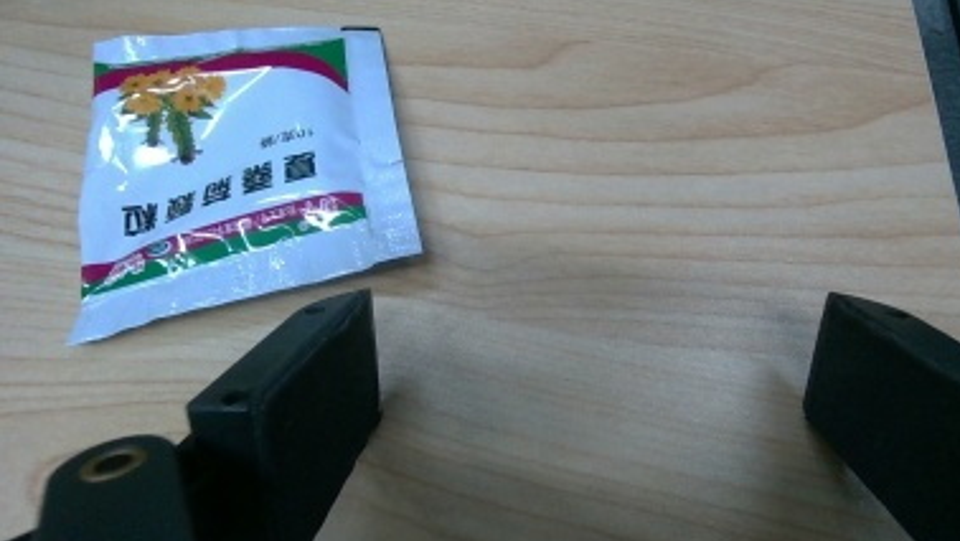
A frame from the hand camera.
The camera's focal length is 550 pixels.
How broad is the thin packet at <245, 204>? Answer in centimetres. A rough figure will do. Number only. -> 7
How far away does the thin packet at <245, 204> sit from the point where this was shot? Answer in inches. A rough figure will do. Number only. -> 5
